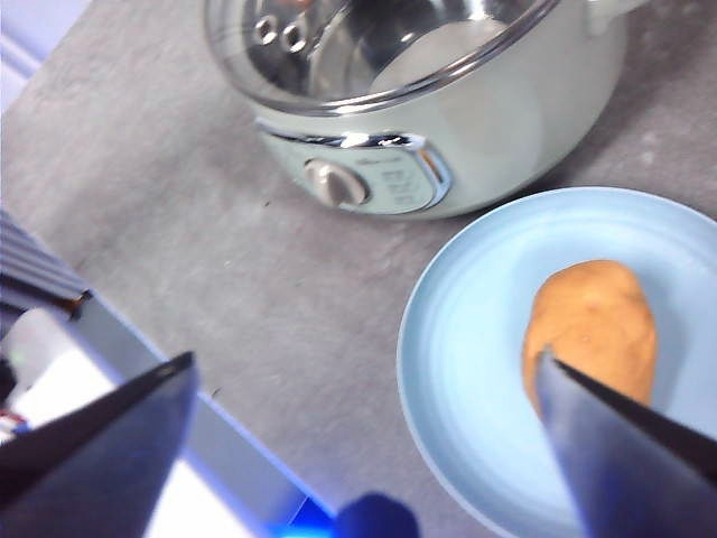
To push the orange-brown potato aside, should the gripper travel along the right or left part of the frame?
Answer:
right
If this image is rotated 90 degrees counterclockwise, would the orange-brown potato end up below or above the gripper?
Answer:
above
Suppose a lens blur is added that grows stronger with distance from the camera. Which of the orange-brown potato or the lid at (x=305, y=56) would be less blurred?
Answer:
the orange-brown potato
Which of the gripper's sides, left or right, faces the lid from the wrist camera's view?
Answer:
left
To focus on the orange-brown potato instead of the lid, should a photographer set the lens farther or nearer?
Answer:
nearer
